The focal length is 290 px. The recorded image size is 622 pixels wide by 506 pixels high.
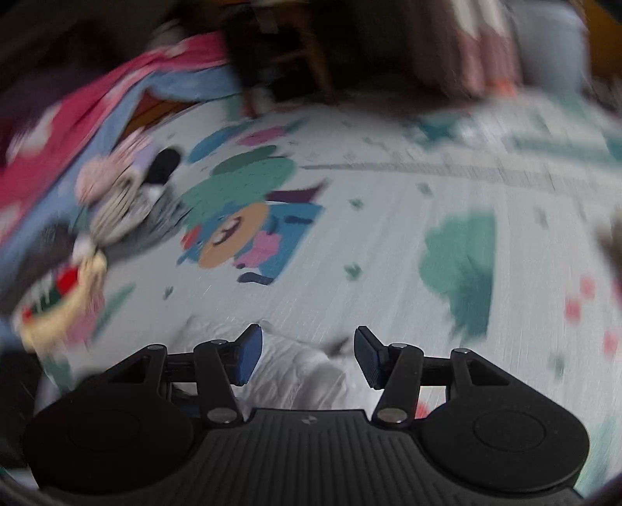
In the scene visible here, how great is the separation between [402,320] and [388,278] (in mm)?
61

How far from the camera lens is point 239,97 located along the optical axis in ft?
3.583

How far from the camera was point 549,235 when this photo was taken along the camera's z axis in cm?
27.7

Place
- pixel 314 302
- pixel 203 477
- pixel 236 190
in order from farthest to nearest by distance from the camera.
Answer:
pixel 236 190, pixel 314 302, pixel 203 477

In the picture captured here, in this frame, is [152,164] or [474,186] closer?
[474,186]

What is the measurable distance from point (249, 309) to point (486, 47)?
2.579 ft

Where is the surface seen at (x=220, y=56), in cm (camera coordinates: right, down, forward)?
(-33.8, -83.0, 92.1)

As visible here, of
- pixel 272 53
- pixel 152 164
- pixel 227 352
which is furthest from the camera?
pixel 272 53

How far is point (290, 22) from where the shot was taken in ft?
2.486

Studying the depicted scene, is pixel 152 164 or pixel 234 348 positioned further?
pixel 152 164

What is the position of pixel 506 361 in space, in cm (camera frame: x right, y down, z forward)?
(18.7, 9.2, 20.9)

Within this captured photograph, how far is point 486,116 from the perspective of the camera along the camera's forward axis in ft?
1.798

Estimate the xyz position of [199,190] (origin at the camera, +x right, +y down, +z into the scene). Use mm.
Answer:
(-274, -185, 710)

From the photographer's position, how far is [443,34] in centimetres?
39.4

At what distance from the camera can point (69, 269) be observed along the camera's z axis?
1.483ft

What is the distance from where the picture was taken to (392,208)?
1.346 ft

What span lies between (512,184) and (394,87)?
0.618 m

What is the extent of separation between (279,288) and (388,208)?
19.8 centimetres

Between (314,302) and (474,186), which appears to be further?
(474,186)

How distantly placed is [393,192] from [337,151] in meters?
0.230

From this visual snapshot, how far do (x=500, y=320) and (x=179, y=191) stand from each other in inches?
31.84

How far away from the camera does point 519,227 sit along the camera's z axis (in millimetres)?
304

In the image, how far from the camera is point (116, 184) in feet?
1.429
